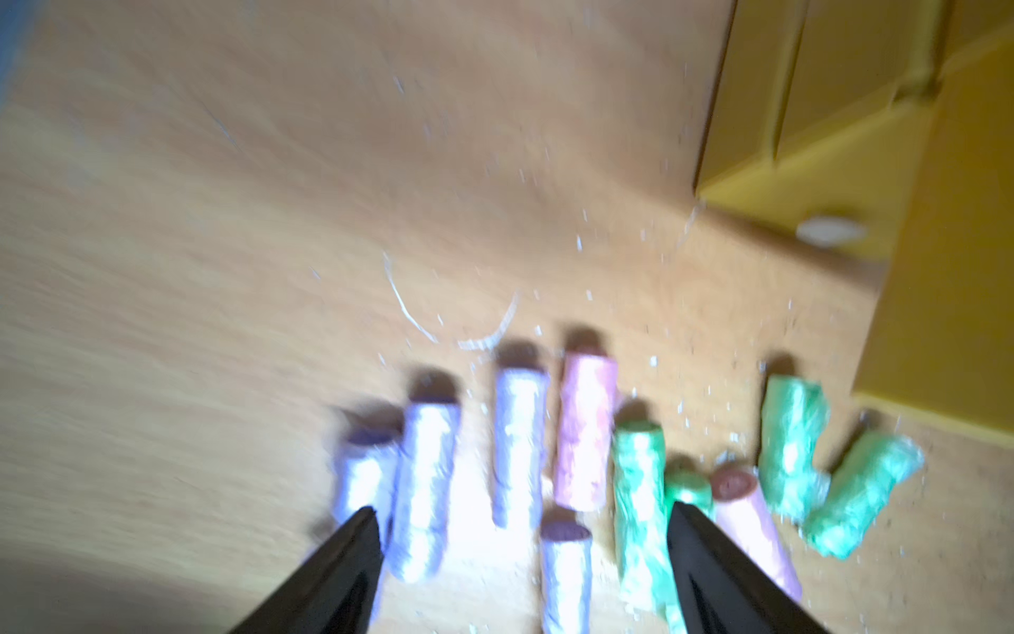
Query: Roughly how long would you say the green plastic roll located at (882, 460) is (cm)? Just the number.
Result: 11.7
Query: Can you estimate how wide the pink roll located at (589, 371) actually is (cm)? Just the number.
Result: 3.8
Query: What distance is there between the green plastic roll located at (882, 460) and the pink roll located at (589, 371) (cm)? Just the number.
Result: 27.0
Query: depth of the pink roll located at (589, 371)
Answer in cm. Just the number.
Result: 24.5
